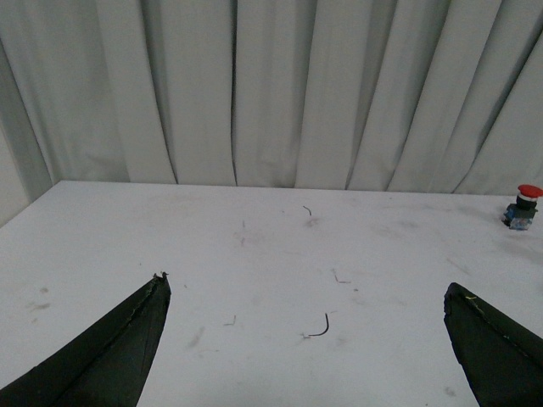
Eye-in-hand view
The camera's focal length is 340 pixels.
[request] distance camera pixel (x=50, y=372)
[centimetres] No need to be exact. Tell me briefly.
[reply] Pixel (x=50, y=372) sits about 6 centimetres away.
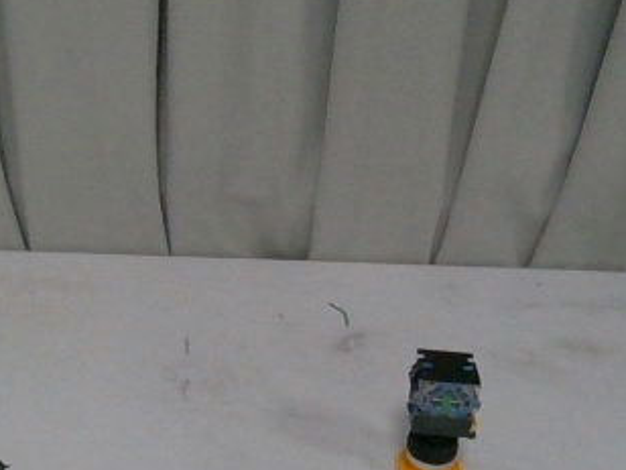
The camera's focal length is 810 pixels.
[request] distance camera pixel (x=574, y=416)
[centimetres] No need to be exact. Tell me briefly.
[reply] Pixel (x=574, y=416) sits about 55 centimetres away.
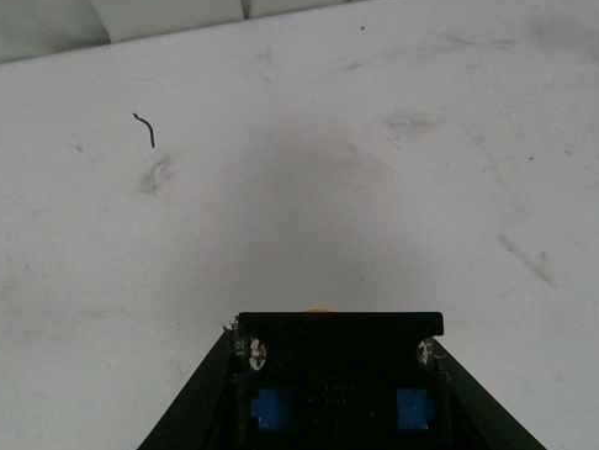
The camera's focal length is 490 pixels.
[request] distance camera pixel (x=513, y=63)
[centimetres] No need to be exact. Tell me briefly.
[reply] Pixel (x=513, y=63) sits about 37 centimetres away.
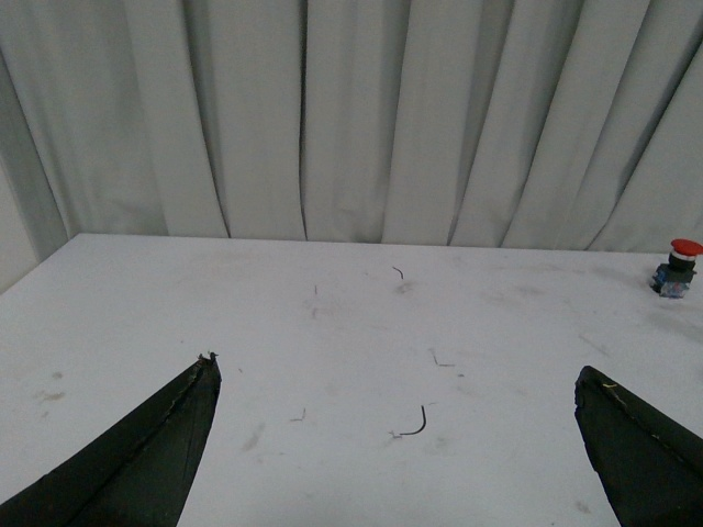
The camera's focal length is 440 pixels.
[request] distance camera pixel (x=583, y=170)
[centimetres] No need to be exact. Tell me briefly.
[reply] Pixel (x=583, y=170) sits about 61 centimetres away.
